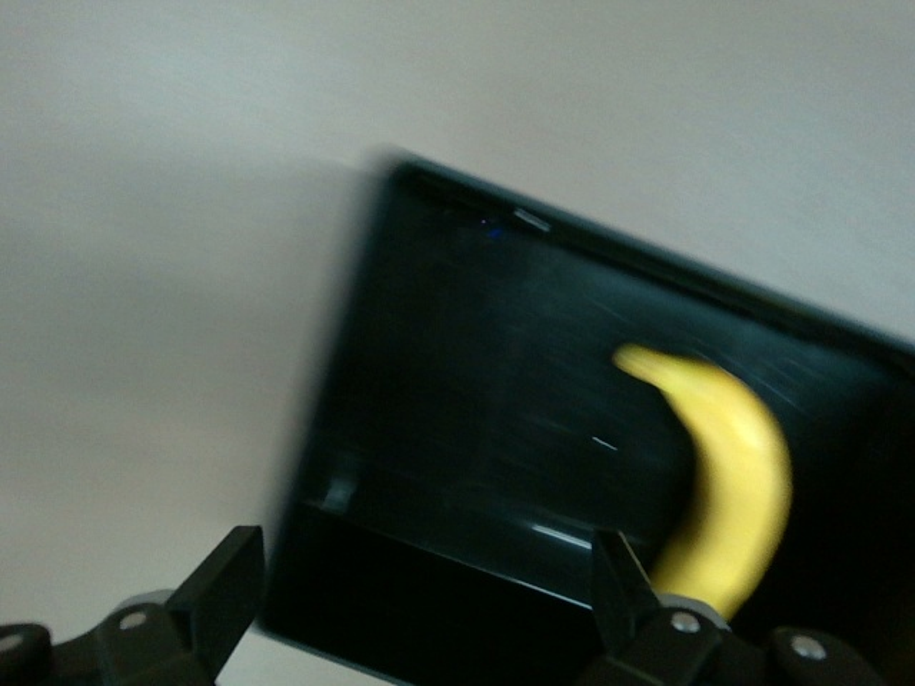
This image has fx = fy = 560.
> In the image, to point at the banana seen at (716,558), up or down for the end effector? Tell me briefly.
Down, in the camera frame.
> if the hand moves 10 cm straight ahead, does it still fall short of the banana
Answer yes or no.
yes
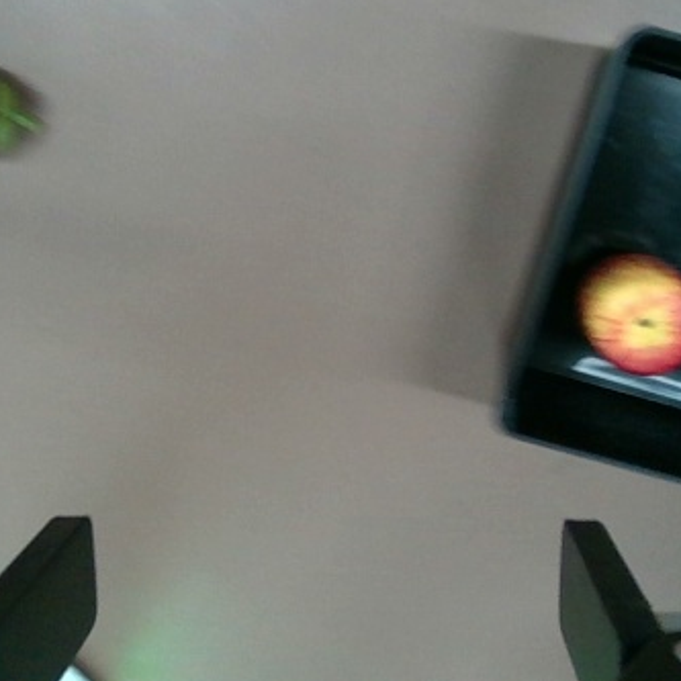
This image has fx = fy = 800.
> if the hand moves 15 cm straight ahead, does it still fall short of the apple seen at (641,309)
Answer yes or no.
yes
